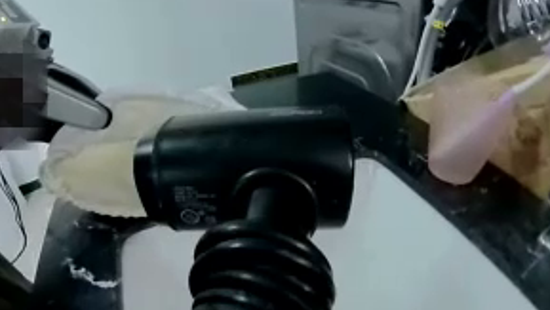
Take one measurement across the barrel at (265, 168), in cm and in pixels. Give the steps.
Actual size ~ 11.0 cm
Edges: (134, 170), (352, 167)
Size in the image = sqrt((352 - 134)**2 + (170 - 167)**2) = 218 px
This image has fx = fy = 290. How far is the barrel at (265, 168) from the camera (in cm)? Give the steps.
Distance from the camera = focal length * actual size / size in the image = 290 * 11.0 / 218 = 14.6 cm
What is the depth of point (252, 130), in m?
0.137
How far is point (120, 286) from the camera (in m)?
0.220
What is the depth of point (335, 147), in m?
0.134
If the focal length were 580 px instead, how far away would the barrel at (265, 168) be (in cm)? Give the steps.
Distance from the camera = focal length * actual size / size in the image = 580 * 11.0 / 218 = 29.3 cm
